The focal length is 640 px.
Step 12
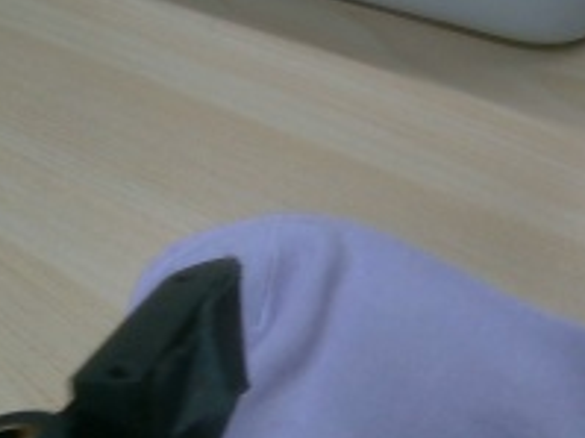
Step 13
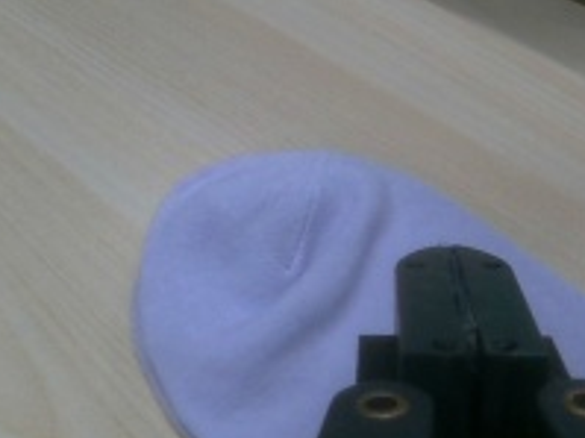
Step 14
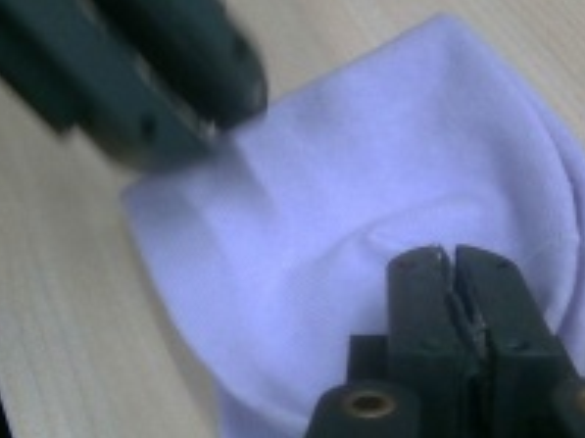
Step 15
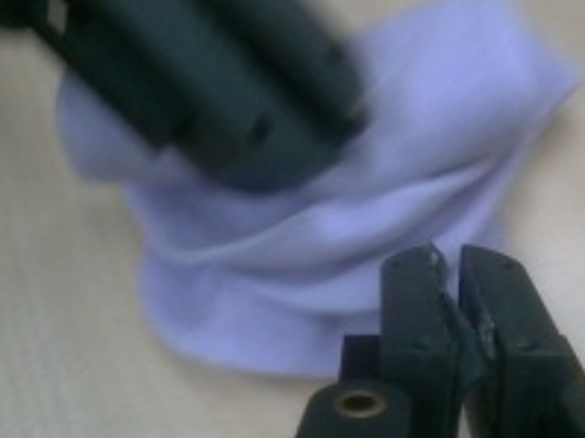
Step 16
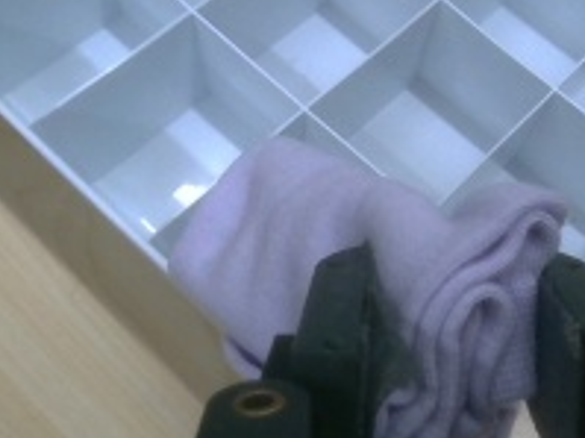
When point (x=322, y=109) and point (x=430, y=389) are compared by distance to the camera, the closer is point (x=430, y=389).
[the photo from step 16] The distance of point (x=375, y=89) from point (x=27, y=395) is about 19.0 cm.
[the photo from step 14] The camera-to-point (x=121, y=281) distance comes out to 14.7 cm.
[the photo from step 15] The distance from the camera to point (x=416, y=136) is 10.5 cm.
